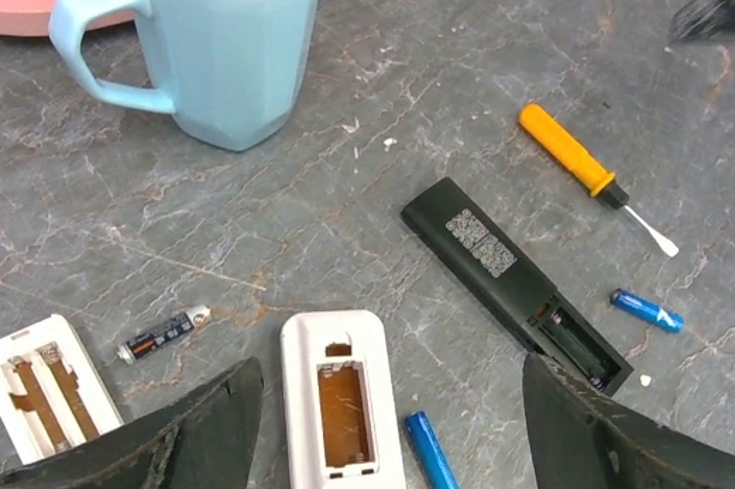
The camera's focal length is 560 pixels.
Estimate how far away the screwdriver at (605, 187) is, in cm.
36.1
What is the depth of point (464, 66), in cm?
37.4
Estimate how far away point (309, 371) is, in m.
0.24
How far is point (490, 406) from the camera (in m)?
0.28
